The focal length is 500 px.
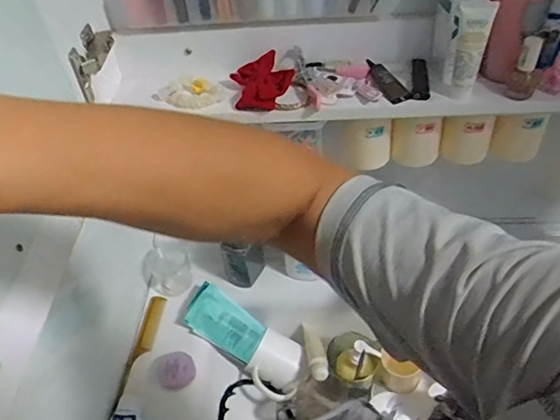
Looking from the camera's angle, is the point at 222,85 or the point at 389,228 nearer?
the point at 389,228

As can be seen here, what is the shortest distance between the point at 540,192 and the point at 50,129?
815 mm

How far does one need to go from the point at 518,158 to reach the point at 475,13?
23.0 cm

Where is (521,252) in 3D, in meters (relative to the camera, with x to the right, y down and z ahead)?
(0.119, 0.021, 0.248)

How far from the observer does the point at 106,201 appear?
0.219 metres

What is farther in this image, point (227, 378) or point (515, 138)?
point (227, 378)

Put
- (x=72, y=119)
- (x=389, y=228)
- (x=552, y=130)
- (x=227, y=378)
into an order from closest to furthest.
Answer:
(x=72, y=119) < (x=389, y=228) < (x=552, y=130) < (x=227, y=378)

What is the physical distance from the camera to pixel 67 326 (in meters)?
0.672

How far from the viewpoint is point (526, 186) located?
0.815 m

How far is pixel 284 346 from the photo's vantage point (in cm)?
84.5

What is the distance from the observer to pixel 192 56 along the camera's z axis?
0.651 meters

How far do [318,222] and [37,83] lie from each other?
14.42 inches

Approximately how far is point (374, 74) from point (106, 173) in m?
0.468

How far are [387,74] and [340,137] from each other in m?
0.095

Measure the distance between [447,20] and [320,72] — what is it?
0.155 m

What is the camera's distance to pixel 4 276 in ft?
1.232

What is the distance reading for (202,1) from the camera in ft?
1.975

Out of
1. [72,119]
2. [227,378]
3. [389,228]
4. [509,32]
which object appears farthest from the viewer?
[227,378]

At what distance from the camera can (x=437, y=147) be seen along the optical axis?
2.185ft

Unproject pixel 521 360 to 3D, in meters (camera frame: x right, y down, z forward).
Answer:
(0.112, 0.070, 0.233)

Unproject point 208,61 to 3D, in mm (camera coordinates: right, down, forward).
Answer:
(-93, -194, 654)

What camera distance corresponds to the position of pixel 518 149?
0.658m
